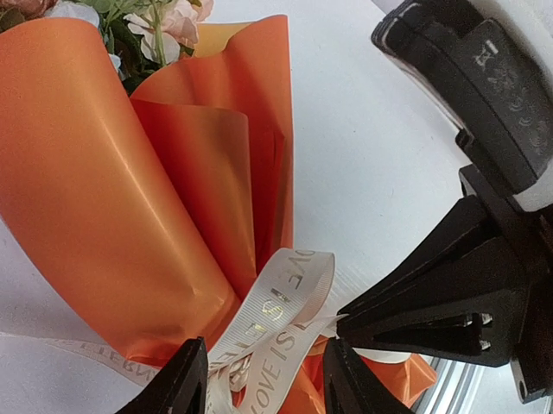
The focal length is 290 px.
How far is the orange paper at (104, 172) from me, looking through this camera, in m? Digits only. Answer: 0.087
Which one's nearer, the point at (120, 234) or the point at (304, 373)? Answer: point at (120, 234)
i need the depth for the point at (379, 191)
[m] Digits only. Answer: 0.277
